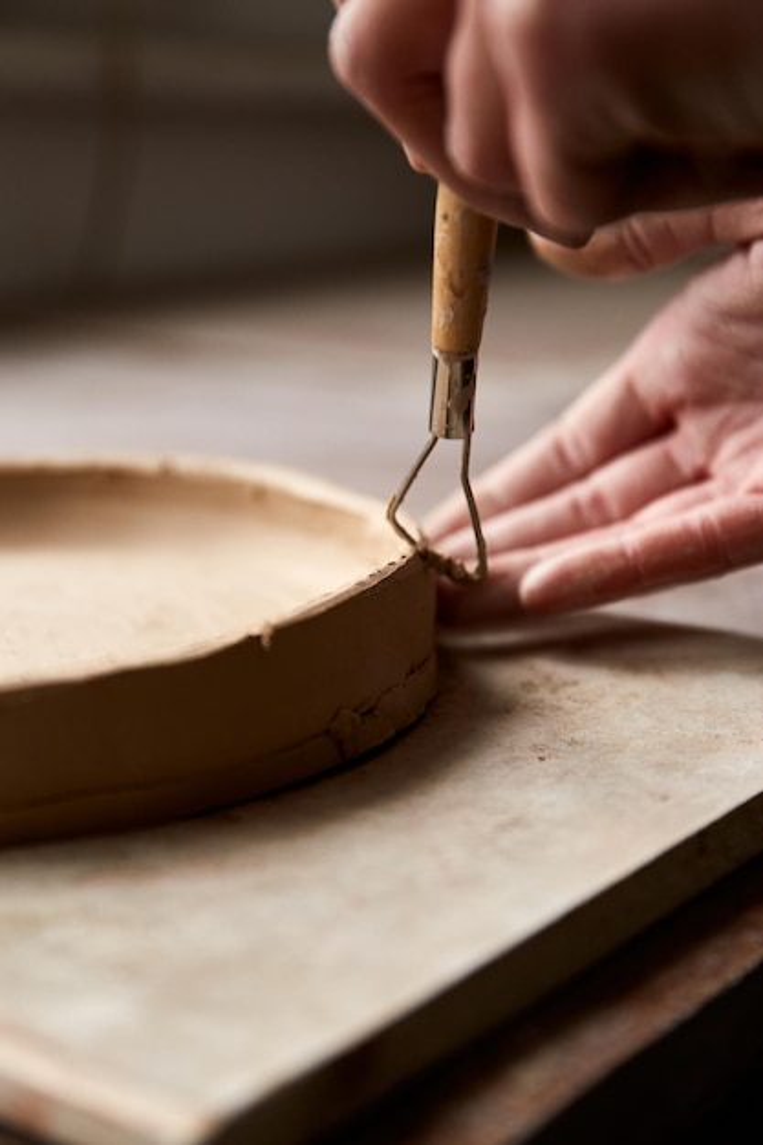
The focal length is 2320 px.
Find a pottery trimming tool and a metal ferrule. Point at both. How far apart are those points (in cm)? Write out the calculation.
Pottery trimming tool: at (456, 361), depth ~ 59.5 cm
Metal ferrule: at (452, 394), depth ~ 60.0 cm
Gap across the image ~ 0.8 cm
Depth gap = 60.0 - 59.5 = 0.5 cm
Total distance = sqrt(gap across the image**2 + depth gap**2) = sqrt(0.8**2 + 0.5**2) = 0.9 cm
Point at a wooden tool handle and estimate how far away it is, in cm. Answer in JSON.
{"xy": [460, 275], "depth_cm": 58.3}
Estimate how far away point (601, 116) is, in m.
0.480
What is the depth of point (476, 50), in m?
0.485
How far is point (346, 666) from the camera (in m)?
0.571
